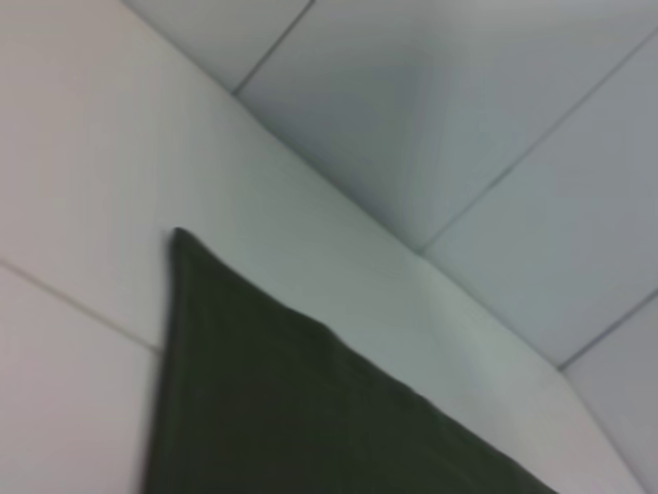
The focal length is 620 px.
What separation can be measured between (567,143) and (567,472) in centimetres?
44.9

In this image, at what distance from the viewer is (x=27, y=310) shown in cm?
26.5

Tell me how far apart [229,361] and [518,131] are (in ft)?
2.151

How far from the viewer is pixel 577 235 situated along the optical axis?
0.954 meters

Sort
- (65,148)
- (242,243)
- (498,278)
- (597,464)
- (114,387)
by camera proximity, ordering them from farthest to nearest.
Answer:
(498,278)
(597,464)
(242,243)
(65,148)
(114,387)

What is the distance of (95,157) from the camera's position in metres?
0.412

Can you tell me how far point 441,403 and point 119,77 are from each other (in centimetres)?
40.3

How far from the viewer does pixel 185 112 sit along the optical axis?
62.6 centimetres

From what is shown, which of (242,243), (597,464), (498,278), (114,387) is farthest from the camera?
(498,278)

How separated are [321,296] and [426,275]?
379mm

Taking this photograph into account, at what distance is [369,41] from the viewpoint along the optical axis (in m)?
0.799

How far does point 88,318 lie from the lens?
0.290 meters

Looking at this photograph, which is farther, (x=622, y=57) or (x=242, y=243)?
(x=622, y=57)

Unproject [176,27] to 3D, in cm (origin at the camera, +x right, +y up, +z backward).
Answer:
(-17.8, 27.3, -77.4)

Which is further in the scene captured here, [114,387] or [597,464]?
[597,464]

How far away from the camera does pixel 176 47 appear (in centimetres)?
78.6

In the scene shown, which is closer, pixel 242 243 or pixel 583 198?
pixel 242 243

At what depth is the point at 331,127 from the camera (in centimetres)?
84.7

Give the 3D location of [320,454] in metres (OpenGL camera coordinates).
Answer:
(-0.001, -0.112, -0.345)

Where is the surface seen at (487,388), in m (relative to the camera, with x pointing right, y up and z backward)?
(0.180, -0.151, -0.685)

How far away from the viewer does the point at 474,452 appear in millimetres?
512

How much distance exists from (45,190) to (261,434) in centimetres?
17.4

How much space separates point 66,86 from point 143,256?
17.7cm
